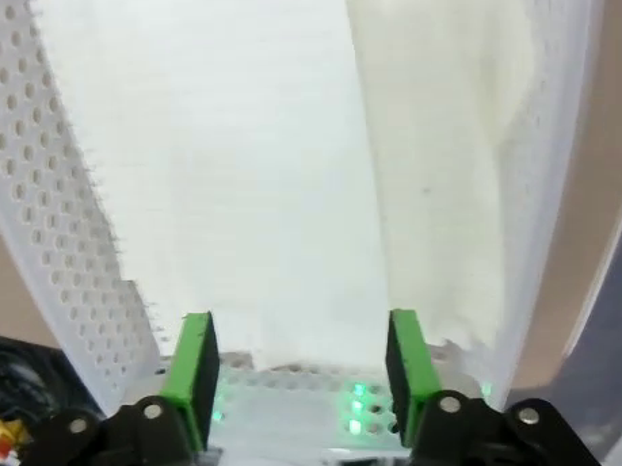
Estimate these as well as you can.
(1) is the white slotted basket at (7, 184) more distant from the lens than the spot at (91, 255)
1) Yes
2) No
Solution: 2
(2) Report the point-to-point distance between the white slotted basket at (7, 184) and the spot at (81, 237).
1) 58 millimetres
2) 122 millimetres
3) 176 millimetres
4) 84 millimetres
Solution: 1
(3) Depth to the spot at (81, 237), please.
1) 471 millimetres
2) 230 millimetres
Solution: 2
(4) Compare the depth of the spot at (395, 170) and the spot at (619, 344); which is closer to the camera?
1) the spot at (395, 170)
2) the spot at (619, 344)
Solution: 1
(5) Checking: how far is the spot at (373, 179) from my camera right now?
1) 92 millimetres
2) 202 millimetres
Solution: 2
